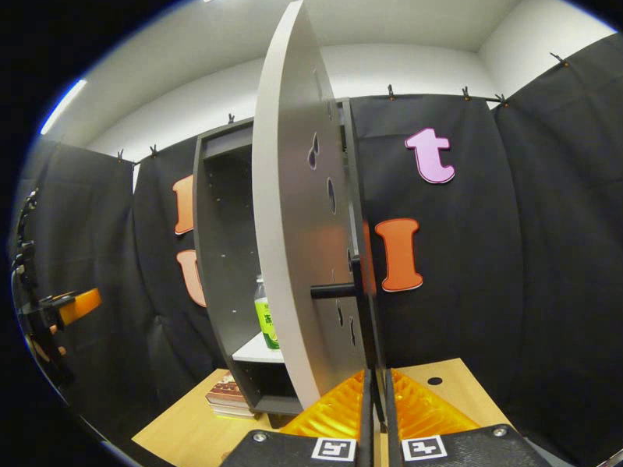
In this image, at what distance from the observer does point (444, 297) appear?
352mm

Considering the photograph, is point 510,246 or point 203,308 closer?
point 510,246

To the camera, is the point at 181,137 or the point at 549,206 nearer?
the point at 549,206

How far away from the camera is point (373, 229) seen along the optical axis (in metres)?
0.391

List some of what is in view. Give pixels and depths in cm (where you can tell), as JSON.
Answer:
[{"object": "bottle", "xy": [263, 315], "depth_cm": 22.7}, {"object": "books", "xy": [228, 395], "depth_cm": 25.6}, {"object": "door", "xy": [298, 228]}]

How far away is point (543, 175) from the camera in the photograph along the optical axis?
0.845 feet

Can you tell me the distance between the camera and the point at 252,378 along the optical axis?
0.242 metres

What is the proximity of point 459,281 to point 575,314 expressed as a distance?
209 mm

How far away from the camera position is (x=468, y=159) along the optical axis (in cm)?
35.6

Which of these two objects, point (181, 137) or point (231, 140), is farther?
point (181, 137)

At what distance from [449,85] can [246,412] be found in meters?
0.874

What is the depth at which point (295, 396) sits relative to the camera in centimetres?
23.3

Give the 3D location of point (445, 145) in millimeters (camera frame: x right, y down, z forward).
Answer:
(221, -183, 367)

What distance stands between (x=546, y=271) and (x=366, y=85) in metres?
0.614

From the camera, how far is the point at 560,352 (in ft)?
0.644

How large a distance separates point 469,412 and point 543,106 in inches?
20.60

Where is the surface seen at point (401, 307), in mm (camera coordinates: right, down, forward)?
(145, 138, 372)

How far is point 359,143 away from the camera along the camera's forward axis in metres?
0.409
